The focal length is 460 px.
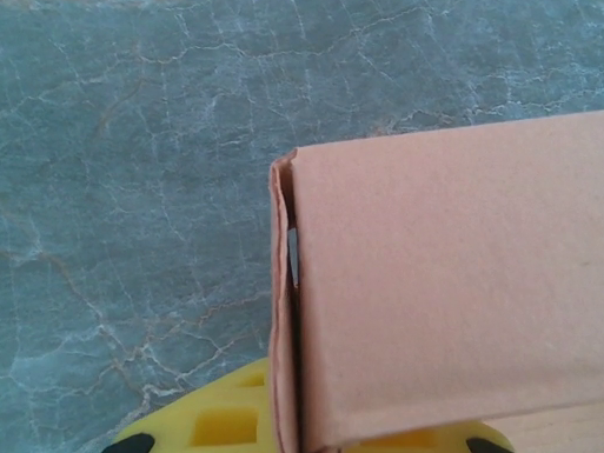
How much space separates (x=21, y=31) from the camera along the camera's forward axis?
0.178m

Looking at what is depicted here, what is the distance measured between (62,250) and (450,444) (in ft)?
0.509

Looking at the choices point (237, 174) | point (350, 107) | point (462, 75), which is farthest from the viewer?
point (462, 75)

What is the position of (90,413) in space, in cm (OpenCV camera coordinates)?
(-7.5, 6.7, 16.6)

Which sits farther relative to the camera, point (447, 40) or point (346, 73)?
point (447, 40)

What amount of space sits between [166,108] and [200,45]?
0.114 feet

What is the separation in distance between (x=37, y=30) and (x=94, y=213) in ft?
0.254

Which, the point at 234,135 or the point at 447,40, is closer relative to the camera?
the point at 234,135

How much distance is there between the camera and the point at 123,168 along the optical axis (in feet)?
0.601

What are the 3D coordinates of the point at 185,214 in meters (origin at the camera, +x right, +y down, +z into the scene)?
(-0.047, -0.005, 0.189)

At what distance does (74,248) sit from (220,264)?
5.5 centimetres

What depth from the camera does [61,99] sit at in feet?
0.588

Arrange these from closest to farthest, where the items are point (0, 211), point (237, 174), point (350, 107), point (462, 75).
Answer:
point (0, 211) < point (237, 174) < point (350, 107) < point (462, 75)

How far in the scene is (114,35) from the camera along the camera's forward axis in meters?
0.191

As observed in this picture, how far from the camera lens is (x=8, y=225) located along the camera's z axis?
16.6 centimetres

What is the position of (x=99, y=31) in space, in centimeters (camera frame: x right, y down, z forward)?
(-8.4, -8.1, 18.9)

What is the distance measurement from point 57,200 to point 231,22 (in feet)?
0.360

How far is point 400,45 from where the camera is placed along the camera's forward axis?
24.3 cm

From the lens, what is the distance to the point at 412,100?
0.240 meters

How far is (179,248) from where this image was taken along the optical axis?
0.186 meters

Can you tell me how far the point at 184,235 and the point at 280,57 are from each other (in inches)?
3.80

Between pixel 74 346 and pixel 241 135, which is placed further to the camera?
pixel 241 135

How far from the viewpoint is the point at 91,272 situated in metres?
0.173
